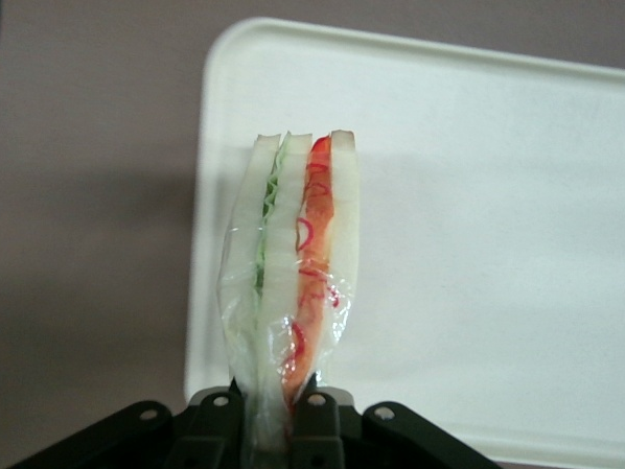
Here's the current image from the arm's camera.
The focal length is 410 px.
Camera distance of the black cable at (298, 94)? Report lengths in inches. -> I can't spot any black cable.
